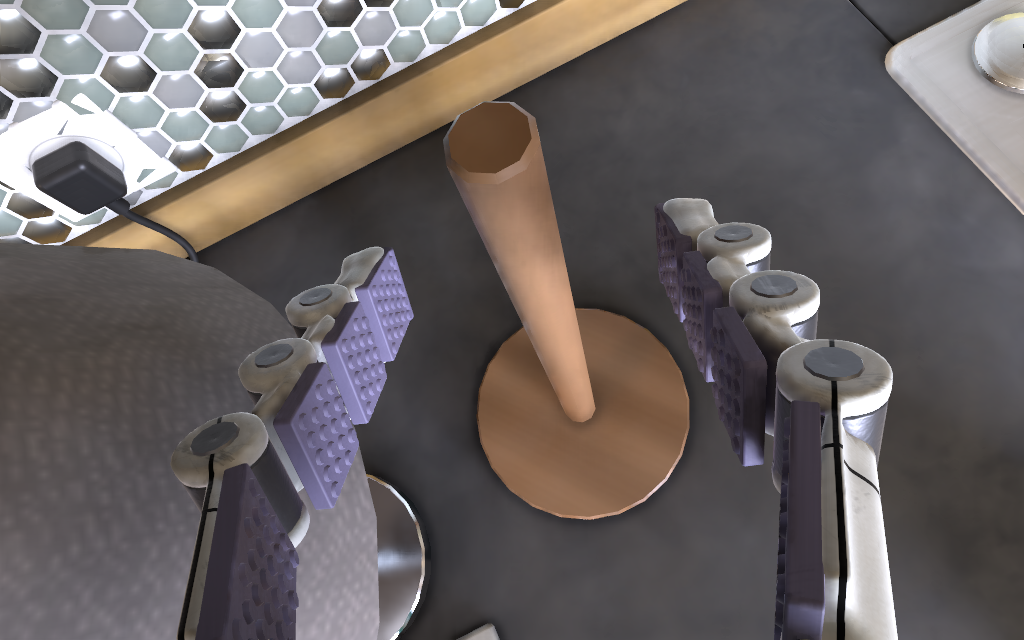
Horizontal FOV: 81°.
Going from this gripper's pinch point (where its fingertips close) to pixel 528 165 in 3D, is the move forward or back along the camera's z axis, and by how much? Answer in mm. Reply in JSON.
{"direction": "back", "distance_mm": 33}

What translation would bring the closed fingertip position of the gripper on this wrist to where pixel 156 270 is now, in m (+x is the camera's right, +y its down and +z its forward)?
(-0.106, -0.007, 0.025)

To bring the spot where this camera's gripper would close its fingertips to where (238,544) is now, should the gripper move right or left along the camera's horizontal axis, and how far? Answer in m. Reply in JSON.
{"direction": "left", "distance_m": 0.040}

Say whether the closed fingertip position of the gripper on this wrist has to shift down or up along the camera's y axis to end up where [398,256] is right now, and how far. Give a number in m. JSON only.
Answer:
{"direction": "up", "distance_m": 0.041}

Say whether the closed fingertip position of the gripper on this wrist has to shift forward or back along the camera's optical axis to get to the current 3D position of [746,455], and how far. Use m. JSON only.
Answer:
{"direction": "back", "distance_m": 0.049}

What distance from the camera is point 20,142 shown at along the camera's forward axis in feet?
1.178

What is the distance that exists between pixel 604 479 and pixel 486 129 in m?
0.289

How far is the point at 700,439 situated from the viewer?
379mm

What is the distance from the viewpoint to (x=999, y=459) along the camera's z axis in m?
0.348

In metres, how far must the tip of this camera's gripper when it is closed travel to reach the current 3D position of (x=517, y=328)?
0.275

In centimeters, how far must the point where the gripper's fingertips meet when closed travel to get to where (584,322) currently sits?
25.6

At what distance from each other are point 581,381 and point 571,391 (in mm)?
11

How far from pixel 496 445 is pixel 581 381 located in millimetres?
121

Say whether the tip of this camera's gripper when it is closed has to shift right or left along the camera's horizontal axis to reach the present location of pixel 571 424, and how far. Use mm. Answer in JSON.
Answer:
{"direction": "right", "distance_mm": 34}

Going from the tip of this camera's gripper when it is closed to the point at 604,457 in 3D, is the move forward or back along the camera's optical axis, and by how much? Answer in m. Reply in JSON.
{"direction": "forward", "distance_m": 0.222}

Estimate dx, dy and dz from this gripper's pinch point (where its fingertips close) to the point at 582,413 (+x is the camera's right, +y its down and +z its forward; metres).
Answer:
(0.038, 0.062, 0.204)

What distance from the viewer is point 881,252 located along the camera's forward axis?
398 millimetres

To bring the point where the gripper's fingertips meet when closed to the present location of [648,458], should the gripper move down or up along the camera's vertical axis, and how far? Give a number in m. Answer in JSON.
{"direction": "down", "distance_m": 0.092}

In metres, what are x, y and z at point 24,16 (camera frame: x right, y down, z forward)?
(-0.249, -0.155, 0.307)

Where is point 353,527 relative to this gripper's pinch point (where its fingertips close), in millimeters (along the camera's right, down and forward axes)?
(-44, 61, 6)
